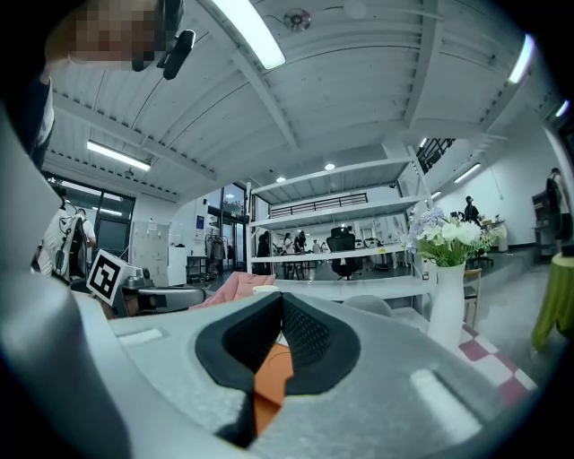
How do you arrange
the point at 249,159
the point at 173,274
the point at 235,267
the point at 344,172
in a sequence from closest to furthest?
the point at 344,172, the point at 249,159, the point at 173,274, the point at 235,267

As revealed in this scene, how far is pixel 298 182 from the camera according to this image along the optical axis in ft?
4.859

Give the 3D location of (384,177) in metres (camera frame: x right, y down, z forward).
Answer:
(1.250, -0.596, 1.405)

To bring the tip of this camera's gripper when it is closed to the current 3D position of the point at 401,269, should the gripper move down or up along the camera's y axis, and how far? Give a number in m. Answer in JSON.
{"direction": "down", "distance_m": 1.039}

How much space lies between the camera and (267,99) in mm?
1193

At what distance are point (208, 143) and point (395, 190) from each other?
198.38 inches

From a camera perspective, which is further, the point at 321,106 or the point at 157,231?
the point at 157,231

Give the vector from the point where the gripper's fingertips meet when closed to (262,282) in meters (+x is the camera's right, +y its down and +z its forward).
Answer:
(-0.210, 0.525, 1.192)

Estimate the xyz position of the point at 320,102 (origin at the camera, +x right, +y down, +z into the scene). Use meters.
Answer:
(0.483, -1.617, 1.377)

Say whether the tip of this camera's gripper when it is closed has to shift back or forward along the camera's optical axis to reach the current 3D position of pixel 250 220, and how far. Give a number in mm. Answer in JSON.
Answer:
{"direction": "forward", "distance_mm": 1494}

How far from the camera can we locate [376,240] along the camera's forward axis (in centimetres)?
444.3

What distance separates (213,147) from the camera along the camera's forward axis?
2.002 metres

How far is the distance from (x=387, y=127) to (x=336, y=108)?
91.0cm

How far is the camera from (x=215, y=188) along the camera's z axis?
296.6cm

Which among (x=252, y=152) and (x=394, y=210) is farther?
(x=252, y=152)

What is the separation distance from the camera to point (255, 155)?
7.728ft

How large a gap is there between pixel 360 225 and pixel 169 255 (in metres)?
6.879

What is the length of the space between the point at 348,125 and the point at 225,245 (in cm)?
539.7

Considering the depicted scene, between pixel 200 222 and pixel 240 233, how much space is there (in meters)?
2.027

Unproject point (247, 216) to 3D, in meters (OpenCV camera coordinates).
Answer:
(-0.430, -0.112, 1.590)

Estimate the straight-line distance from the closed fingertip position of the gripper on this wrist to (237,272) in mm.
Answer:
1620

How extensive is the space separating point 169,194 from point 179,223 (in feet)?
3.010

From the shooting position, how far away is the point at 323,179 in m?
1.468

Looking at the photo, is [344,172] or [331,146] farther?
[331,146]

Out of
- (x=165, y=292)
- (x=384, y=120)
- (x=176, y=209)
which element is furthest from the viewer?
(x=176, y=209)

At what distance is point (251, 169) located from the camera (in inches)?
98.78

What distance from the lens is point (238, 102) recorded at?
1294 millimetres
